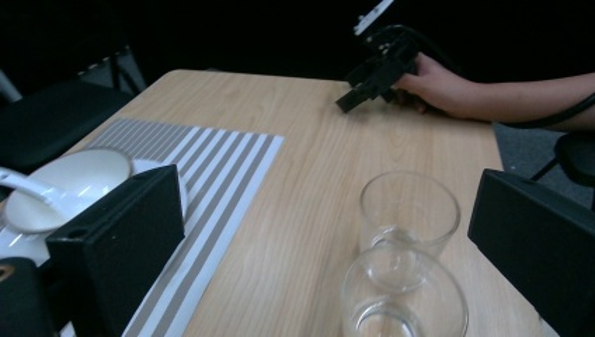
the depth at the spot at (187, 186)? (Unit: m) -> ~0.388 m
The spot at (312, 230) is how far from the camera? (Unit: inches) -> ~12.8 in
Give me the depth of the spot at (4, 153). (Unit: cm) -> ~79.9 cm
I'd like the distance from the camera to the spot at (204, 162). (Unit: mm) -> ~420 mm
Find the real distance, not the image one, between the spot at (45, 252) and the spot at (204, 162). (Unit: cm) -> ~19.4 cm
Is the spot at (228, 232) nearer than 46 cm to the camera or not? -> yes
